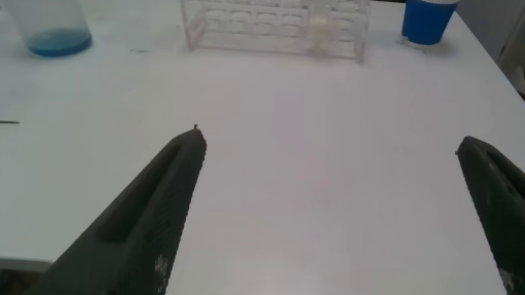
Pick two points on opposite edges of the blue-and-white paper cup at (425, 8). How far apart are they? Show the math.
True span ≈ 6.2 cm
Edge pixels: (406, 6), (452, 12)
Apparent span = sqrt((452 - 406)^2 + (12 - 6)^2) = 46 px
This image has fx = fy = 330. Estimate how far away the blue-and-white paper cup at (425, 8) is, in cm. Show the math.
Depth = focal length * true span / apparent span = 330 * 6.2 / 46 = 44.5 cm
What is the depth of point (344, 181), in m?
0.297
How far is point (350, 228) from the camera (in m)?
0.262
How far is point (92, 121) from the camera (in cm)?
33.6
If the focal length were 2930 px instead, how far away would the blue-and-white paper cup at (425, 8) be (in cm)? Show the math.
Depth = focal length * true span / apparent span = 2930 * 6.2 / 46 = 394.9 cm
